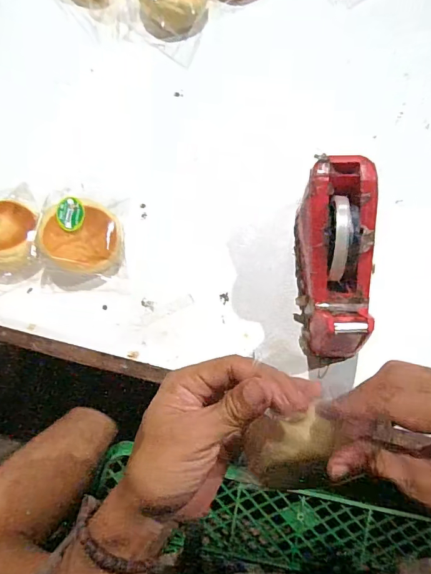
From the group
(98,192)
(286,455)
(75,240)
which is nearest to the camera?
(286,455)

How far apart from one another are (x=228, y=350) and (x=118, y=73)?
410 millimetres

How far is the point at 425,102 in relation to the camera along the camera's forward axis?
21.59 inches

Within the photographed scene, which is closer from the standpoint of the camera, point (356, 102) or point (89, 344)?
point (89, 344)

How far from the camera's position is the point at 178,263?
1.717 ft

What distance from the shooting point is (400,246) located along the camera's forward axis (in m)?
0.50

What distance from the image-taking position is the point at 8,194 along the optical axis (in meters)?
0.56

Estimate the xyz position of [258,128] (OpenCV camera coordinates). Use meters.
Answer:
(0.059, -0.213, 0.562)

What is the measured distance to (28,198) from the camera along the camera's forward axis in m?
0.54

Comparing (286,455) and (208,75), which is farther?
(208,75)

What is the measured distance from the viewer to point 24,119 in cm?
58.0

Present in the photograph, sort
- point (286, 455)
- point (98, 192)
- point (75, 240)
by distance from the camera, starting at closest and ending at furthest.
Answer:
point (286, 455), point (75, 240), point (98, 192)

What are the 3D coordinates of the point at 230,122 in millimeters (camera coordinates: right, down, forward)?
(22, -222, 568)

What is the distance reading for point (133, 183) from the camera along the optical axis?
0.55 meters

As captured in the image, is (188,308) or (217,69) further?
(217,69)

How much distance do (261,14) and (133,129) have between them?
0.25 m

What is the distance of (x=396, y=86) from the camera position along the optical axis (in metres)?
0.56

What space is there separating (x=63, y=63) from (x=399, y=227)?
19.91 inches

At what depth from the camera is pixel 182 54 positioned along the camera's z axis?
588 millimetres

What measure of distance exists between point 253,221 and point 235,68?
0.23 metres

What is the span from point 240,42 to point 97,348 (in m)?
0.46

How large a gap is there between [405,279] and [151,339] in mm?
319

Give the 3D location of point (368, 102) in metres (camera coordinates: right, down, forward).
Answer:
(0.206, -0.248, 0.556)
